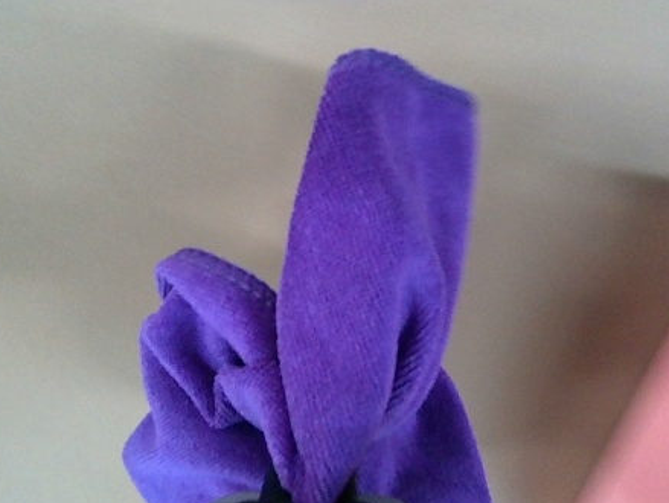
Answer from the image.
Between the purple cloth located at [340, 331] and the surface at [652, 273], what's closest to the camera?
the purple cloth located at [340, 331]
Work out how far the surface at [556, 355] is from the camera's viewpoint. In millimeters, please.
310 mm
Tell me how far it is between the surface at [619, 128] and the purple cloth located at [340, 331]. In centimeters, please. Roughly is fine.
19 cm
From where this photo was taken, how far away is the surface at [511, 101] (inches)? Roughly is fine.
10 in
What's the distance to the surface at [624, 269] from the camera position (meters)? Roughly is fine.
0.29 m
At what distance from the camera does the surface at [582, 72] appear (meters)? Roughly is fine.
0.25 m
